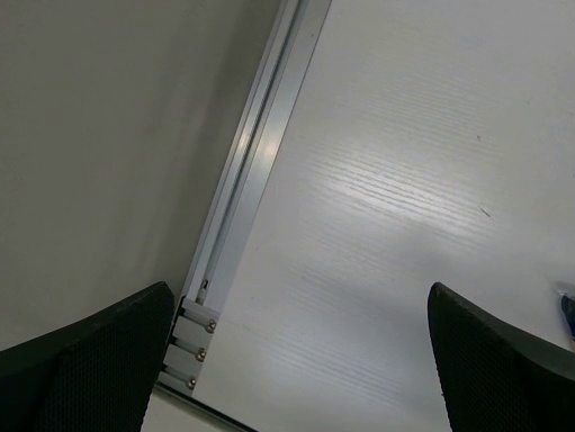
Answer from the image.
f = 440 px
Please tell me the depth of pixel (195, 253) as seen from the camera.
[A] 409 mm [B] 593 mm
A
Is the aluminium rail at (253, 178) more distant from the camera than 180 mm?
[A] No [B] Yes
B
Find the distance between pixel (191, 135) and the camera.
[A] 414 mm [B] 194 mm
A
